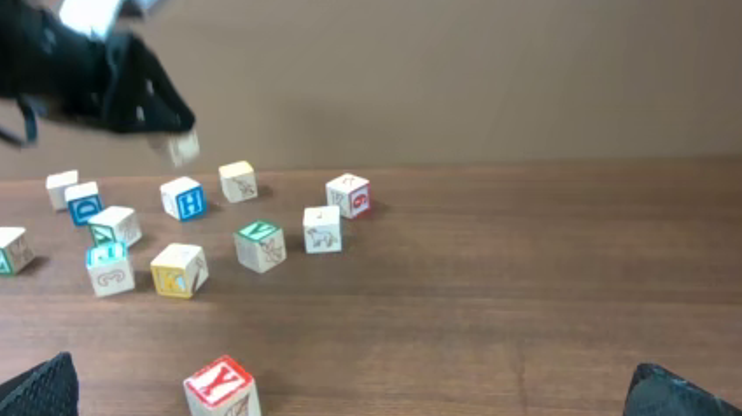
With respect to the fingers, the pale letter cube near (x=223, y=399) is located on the left.
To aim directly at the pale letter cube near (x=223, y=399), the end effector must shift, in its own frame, down.
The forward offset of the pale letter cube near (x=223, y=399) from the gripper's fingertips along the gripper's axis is 15.7 centimetres.
